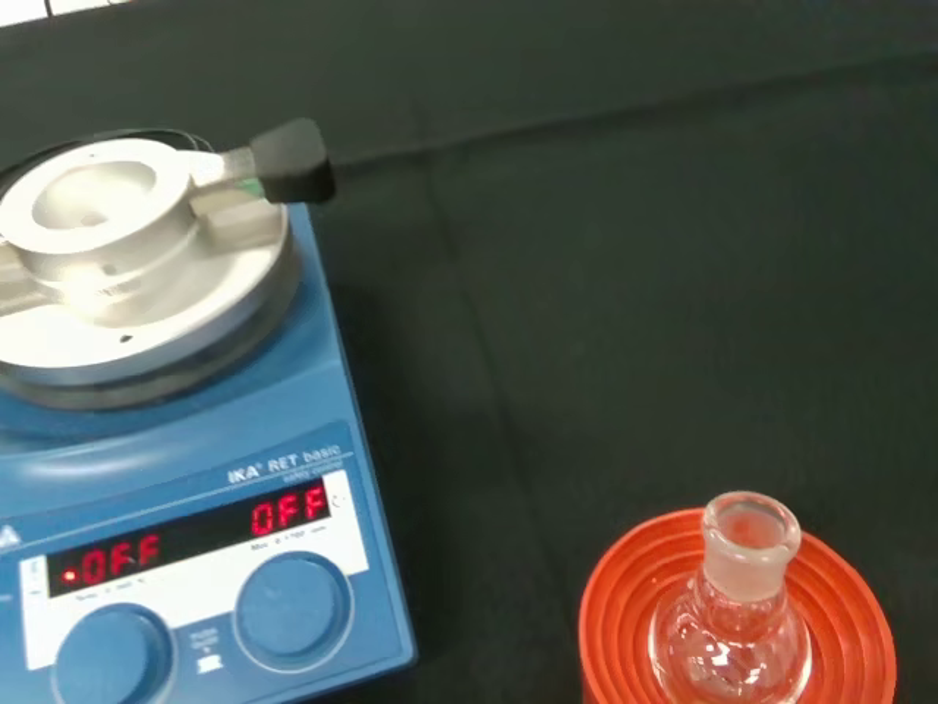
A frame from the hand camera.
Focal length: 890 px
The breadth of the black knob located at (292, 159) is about 3cm.
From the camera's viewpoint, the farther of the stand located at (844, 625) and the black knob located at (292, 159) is the black knob.
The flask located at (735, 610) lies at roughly 26cm from the camera.
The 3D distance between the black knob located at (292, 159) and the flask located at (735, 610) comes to 24cm.
